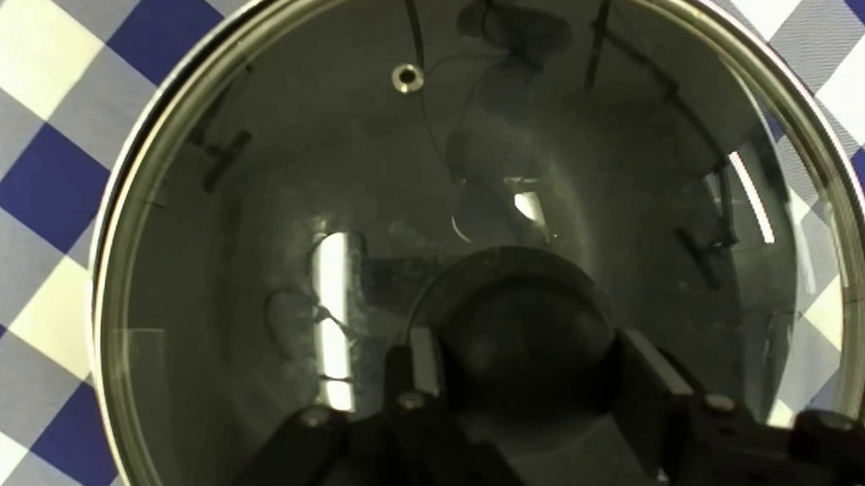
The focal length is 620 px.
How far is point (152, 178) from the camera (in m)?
0.198
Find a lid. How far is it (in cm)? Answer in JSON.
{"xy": [382, 134], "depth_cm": 20.3}
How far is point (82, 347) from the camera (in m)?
0.296
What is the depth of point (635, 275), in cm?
21.2
